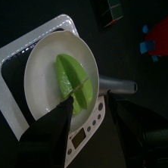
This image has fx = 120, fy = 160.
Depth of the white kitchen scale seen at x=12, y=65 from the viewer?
18.4 cm.

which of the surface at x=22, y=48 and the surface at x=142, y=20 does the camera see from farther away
The surface at x=142, y=20.

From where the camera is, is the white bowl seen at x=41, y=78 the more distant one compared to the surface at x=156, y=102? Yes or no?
No.

